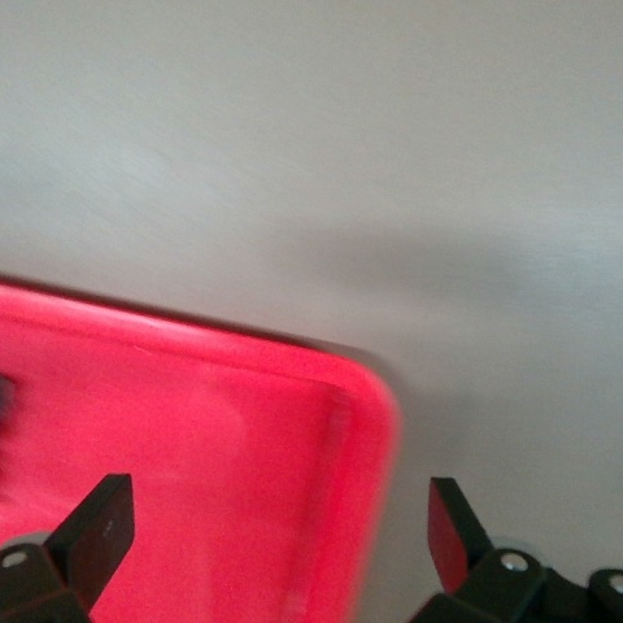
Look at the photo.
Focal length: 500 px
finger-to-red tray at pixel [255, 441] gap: 0.116 meters
